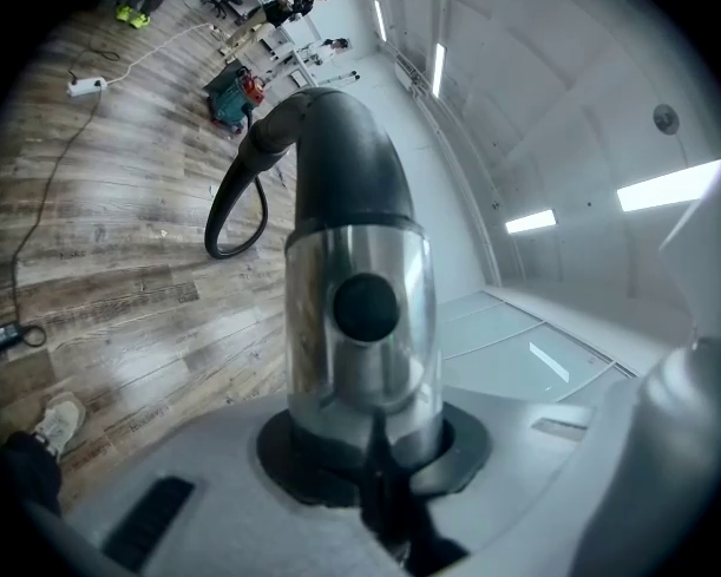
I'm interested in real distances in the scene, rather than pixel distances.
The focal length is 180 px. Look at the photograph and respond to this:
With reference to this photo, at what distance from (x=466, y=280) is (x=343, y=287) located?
4.741 meters

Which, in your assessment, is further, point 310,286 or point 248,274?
point 248,274

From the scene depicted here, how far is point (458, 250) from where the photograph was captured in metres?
3.955

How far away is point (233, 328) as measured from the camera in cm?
80.4

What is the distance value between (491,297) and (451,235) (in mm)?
1737

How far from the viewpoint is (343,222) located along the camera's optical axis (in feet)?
0.202

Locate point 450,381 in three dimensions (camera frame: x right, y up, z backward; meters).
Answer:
(0.932, -0.972, -1.613)

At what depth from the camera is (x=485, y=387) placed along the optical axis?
4.312 feet

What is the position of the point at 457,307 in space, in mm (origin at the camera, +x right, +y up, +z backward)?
(2048, -397, -3492)

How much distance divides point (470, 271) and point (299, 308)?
4770mm

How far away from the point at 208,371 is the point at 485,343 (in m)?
2.645

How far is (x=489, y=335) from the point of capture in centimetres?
205.3

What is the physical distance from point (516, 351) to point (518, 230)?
2.036 meters

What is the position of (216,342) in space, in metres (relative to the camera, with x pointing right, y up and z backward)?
(-0.681, -0.254, -0.695)

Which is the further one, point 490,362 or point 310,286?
point 490,362

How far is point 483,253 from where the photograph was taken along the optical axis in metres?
3.831

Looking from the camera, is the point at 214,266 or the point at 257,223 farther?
the point at 257,223

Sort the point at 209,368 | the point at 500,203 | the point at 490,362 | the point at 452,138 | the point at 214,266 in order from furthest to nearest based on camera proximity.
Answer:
the point at 452,138, the point at 500,203, the point at 490,362, the point at 214,266, the point at 209,368

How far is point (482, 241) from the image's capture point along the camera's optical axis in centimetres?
353.6

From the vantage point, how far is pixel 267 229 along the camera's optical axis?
1304 millimetres

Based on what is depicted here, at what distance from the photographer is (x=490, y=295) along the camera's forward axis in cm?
328.0

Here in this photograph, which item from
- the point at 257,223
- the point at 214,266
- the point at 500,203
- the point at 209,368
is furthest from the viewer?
the point at 500,203

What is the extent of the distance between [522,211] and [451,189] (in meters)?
1.701
